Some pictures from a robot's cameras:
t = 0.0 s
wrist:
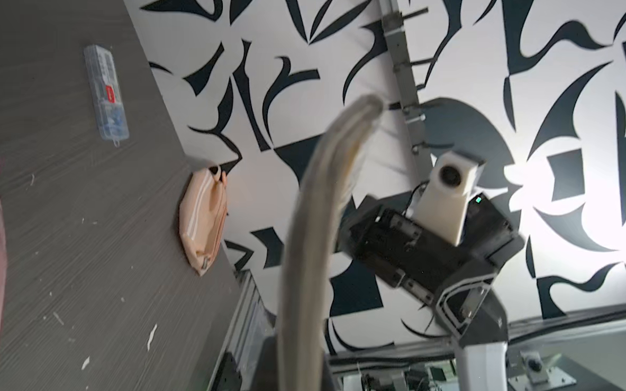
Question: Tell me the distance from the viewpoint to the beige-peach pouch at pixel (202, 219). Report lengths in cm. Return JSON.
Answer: {"result_cm": 65.9}

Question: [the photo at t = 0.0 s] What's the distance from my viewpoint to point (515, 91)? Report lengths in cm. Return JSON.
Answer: {"result_cm": 67.8}

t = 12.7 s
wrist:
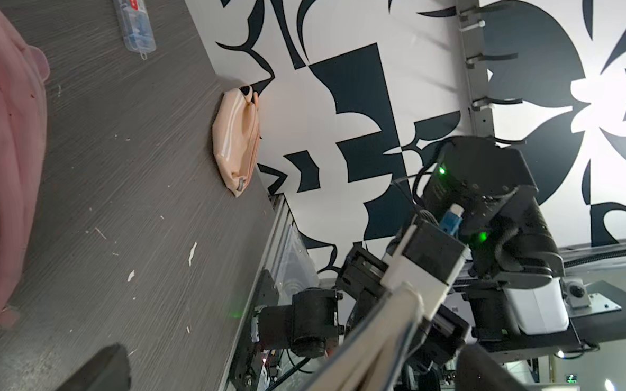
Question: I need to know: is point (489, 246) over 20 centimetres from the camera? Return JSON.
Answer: {"result": true}

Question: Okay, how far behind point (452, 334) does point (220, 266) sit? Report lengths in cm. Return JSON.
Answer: {"result_cm": 27.4}

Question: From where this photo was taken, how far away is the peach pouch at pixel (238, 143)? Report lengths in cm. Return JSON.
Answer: {"result_cm": 62.9}

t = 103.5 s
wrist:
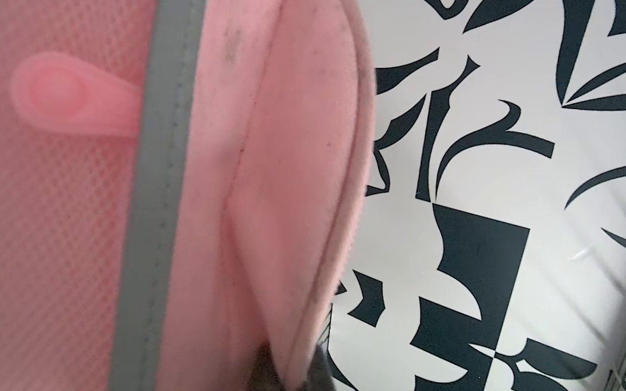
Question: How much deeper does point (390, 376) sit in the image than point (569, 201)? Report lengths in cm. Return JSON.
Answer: {"result_cm": 21.4}

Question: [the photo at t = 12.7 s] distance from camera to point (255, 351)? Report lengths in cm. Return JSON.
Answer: {"result_cm": 58.0}

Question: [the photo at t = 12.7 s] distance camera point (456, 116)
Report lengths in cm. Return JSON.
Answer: {"result_cm": 70.1}

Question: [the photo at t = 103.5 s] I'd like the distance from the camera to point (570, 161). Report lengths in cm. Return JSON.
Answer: {"result_cm": 49.9}

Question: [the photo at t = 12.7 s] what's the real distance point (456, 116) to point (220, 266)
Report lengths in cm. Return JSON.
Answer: {"result_cm": 50.8}

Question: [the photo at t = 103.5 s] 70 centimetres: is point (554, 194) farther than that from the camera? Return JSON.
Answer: {"result": false}

